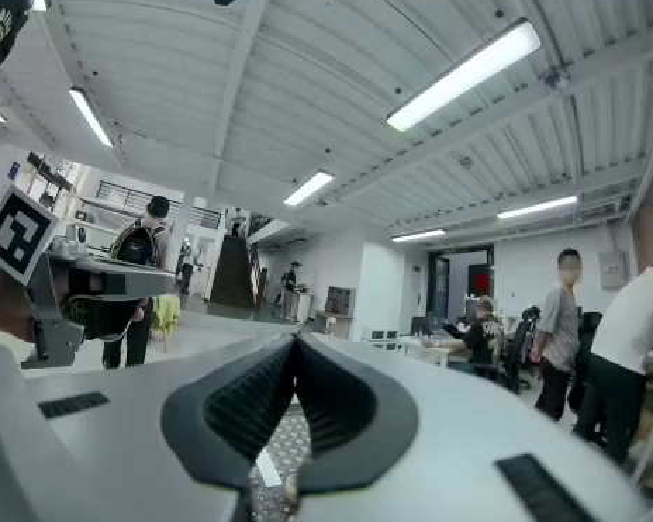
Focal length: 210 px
(1) Is point (269, 148) nearer the camera than point (239, 85), or is it the reverse?
A) point (269, 148)
B) point (239, 85)
Solution: B)
(2) Is point (327, 248) nearer the camera than point (310, 114), or is it the reverse?
A) point (327, 248)
B) point (310, 114)
Solution: B)
(3) Is point (256, 154) nearer the camera than point (248, 99), or is it the reverse?
A) point (256, 154)
B) point (248, 99)
Solution: B)
(4) how far away is point (245, 100) from the camera in this shot
A) 20.2 ft
B) 10.4 ft
C) 5.4 ft
Solution: C)
(5) Give me the direct distance from point (310, 114) to point (239, 85).
A) 2.5 ft
B) 5.3 ft
C) 11.4 ft
D) 24.4 ft
Solution: A)
(6) what's the real distance point (256, 154) to point (248, 99)
A) 3.2 ft
B) 5.6 ft
Solution: A)
(7) Point (269, 148) and point (327, 248): distance?
A) 21.9 ft
B) 10.8 ft
Solution: B)
